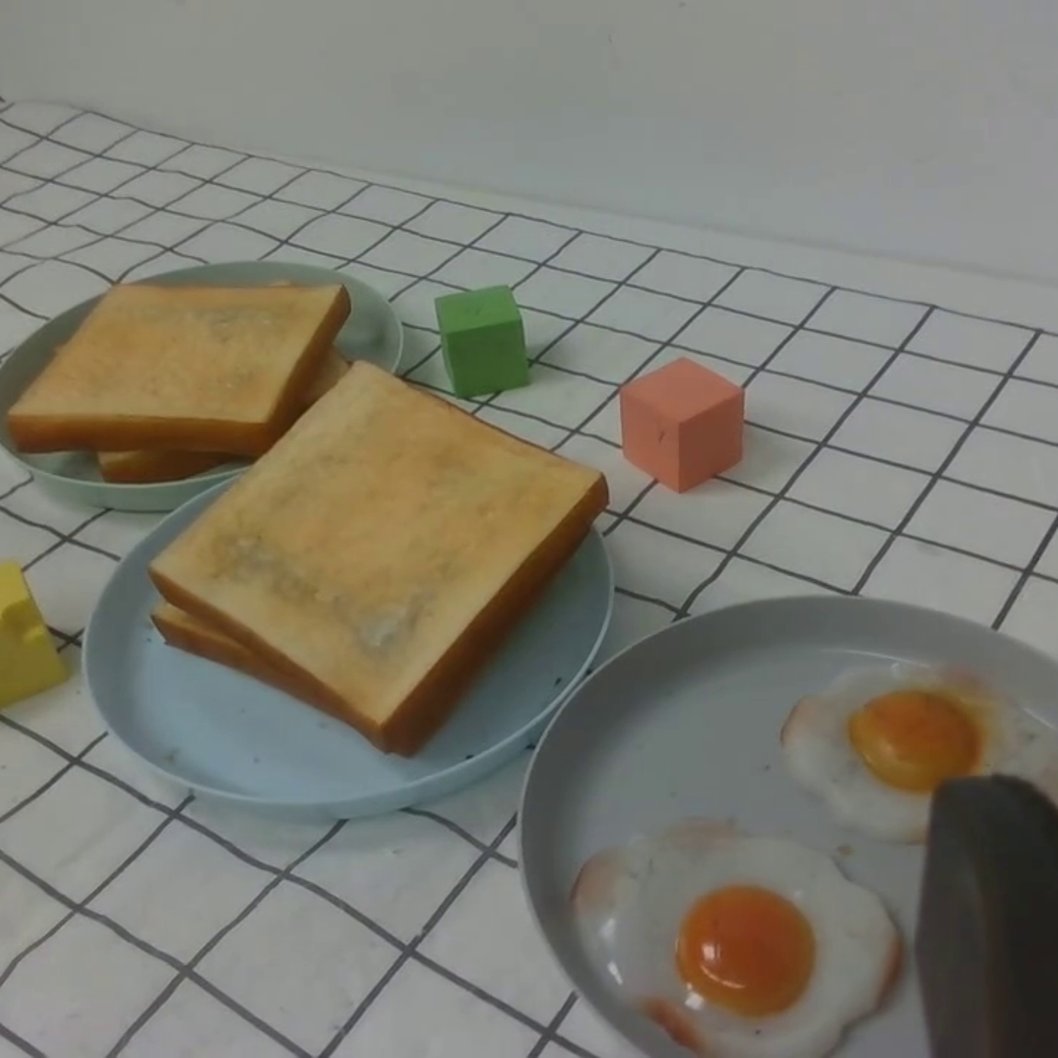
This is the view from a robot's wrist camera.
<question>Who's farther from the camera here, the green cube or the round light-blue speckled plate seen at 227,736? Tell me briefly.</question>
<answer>The green cube is further.</answer>
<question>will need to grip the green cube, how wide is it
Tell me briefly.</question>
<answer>Around 36 mm, I'd say.</answer>
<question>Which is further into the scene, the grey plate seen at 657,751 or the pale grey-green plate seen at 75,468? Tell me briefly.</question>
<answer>The pale grey-green plate is farther.</answer>
